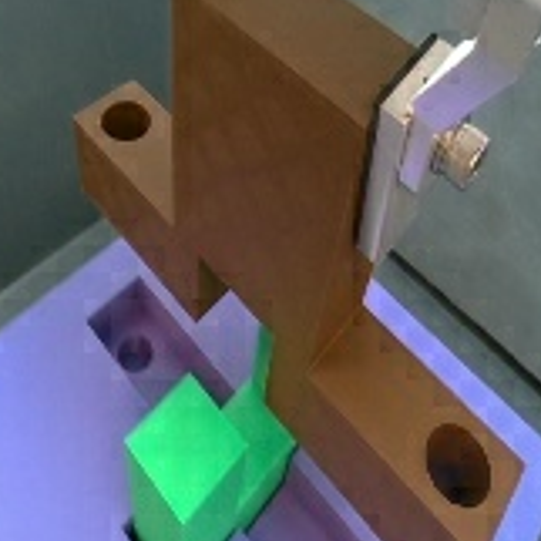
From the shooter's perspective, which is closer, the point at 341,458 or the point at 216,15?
the point at 216,15

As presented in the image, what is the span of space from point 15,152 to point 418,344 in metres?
0.251

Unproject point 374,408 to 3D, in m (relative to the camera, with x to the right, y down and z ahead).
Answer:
(0.031, 0.030, 0.156)

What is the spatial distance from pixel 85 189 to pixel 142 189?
0.047m

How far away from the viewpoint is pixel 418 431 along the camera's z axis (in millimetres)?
153

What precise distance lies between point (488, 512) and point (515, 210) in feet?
0.814

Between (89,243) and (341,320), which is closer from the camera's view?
(341,320)

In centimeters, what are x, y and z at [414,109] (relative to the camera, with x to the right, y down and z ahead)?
(2.9, -2.4, 10.4)

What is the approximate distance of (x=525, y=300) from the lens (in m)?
0.349

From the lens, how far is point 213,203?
0.157m

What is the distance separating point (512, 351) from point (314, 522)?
18.1cm

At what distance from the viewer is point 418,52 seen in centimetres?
11.9

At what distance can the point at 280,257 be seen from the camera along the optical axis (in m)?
0.143

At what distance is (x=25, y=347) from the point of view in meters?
0.249

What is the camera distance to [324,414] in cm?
15.9

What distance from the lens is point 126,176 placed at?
0.190m

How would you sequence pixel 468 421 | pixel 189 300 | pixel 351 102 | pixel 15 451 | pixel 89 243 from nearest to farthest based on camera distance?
pixel 351 102
pixel 468 421
pixel 189 300
pixel 15 451
pixel 89 243

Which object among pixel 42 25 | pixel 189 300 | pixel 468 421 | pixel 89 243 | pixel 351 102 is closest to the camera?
pixel 351 102

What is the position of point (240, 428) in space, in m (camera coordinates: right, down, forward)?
(-0.013, 0.052, 0.234)

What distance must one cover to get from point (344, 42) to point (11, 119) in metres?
0.252

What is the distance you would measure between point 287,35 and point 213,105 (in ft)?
0.089

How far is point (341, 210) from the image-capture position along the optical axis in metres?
0.119

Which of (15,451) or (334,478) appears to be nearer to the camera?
(334,478)
